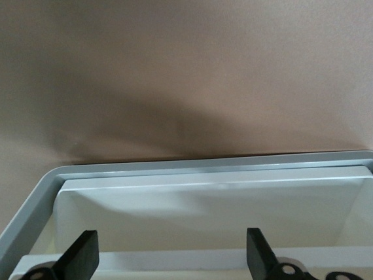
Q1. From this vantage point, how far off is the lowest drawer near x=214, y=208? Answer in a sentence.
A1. Along the camera's viewing axis, the lowest drawer near x=214, y=208 is 21.0 cm out.

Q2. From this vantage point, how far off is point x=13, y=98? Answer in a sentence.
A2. Along the camera's viewing axis, point x=13, y=98 is 19.2 cm out.

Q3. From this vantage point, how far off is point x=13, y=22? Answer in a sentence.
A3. Along the camera's viewing axis, point x=13, y=22 is 15.7 cm out.

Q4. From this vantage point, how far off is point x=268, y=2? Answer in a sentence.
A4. Along the camera's viewing axis, point x=268, y=2 is 14.1 cm out.

